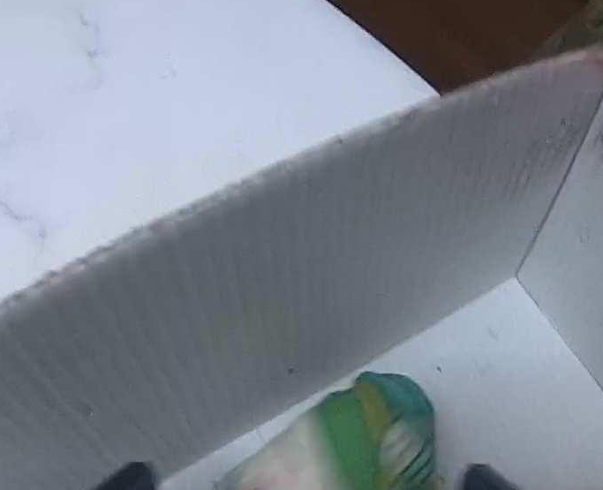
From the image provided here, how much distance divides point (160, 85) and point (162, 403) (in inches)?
6.96

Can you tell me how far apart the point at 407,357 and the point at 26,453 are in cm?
12.6

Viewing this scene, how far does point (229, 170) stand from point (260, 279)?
0.129 meters

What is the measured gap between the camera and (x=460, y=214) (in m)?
0.167

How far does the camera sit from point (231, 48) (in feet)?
0.991

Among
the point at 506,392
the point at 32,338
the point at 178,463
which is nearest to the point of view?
the point at 32,338

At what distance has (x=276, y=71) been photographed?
0.294 m

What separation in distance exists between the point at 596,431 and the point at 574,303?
44 millimetres

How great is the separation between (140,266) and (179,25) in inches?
9.08

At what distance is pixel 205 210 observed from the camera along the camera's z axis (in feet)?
0.373

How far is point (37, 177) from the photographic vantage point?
0.259m

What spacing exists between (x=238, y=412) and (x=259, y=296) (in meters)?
0.054

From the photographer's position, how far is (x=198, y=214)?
113mm

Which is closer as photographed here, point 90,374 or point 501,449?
point 90,374

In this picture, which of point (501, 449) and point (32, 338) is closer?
point (32, 338)

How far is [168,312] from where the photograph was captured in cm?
12.9

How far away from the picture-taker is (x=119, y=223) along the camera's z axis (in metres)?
0.246

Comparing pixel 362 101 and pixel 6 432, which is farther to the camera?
pixel 362 101

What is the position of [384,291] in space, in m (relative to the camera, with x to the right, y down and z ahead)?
(0.023, 0.013, 0.179)

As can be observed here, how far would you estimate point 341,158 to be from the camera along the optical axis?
12.3cm

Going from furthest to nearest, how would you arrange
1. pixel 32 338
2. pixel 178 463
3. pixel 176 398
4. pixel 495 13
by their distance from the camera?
1. pixel 495 13
2. pixel 178 463
3. pixel 176 398
4. pixel 32 338

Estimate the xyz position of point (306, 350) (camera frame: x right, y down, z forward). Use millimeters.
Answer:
(1, 29, 179)

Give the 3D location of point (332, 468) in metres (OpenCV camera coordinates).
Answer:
(0.007, 0.051, 0.145)
